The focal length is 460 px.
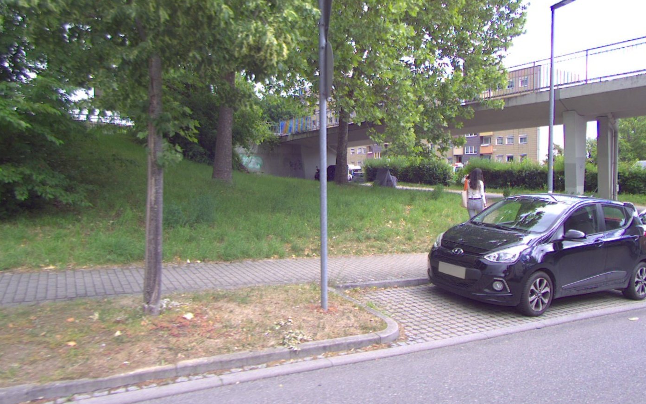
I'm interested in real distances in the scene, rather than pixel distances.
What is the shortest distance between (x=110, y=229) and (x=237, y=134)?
52.4ft

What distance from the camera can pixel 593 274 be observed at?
6384mm

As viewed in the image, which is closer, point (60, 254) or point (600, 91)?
point (60, 254)

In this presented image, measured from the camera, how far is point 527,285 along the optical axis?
19.0 ft

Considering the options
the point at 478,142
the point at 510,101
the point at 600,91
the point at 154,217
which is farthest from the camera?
the point at 478,142

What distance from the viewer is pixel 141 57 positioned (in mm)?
4371

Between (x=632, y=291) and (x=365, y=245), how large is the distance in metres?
4.54

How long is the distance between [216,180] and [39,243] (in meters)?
7.16

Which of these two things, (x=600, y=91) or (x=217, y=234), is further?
(x=600, y=91)

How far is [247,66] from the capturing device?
4335 millimetres

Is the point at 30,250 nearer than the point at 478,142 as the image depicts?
Yes

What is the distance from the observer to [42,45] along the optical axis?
3.88 m

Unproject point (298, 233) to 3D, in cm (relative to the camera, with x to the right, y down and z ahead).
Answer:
(-51, 63, 946)

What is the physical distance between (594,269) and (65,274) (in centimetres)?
719

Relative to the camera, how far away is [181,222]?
924 centimetres

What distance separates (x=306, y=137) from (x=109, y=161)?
68.8ft

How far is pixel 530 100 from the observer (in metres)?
18.5

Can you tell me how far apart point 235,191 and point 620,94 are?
45.6ft

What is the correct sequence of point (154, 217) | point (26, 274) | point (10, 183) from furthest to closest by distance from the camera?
point (10, 183)
point (26, 274)
point (154, 217)

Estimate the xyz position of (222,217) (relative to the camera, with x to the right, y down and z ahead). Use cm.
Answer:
(-223, 33, 1008)

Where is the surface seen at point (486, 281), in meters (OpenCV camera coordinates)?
(2.05, 0.97, 5.76)

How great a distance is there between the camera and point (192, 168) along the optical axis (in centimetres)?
1621

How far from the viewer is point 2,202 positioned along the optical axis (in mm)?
8700
